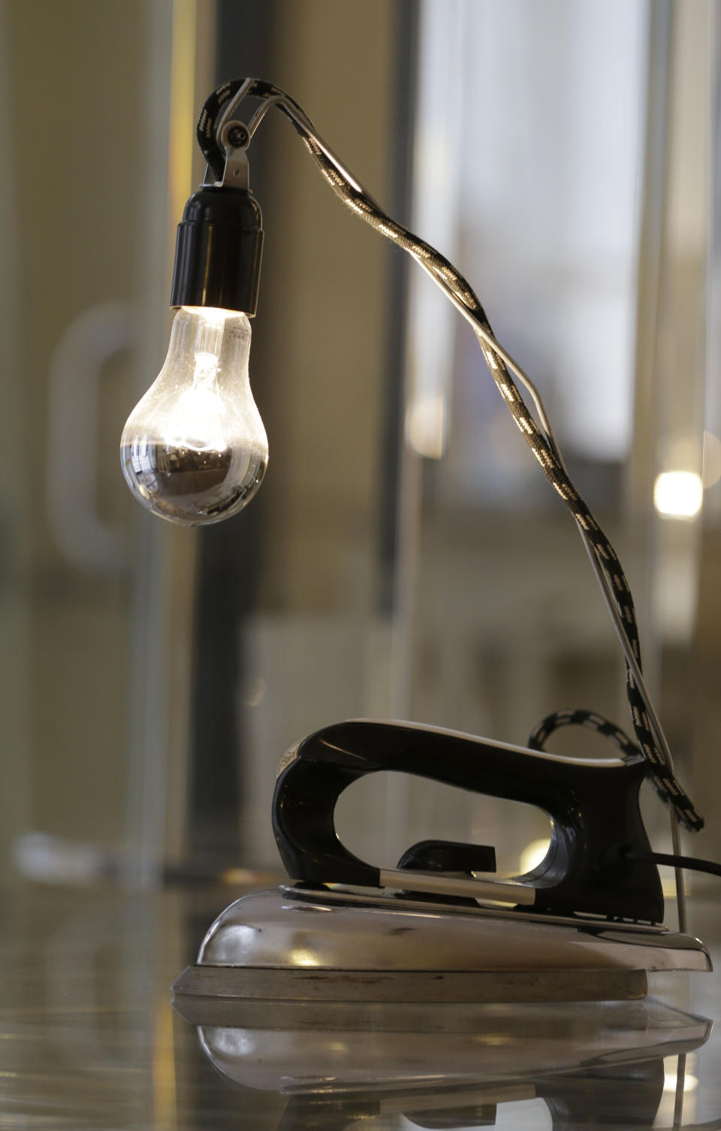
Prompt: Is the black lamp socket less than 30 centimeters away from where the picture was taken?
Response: no

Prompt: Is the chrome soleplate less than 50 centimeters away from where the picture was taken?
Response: no

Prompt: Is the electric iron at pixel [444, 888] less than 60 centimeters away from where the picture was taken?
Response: no

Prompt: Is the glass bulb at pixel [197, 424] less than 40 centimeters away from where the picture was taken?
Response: no

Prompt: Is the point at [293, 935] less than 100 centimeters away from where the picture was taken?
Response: yes

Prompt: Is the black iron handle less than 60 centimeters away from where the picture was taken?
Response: no

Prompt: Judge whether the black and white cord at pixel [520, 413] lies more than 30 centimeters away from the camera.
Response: yes

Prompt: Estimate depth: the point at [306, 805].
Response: roughly 77.7 centimeters

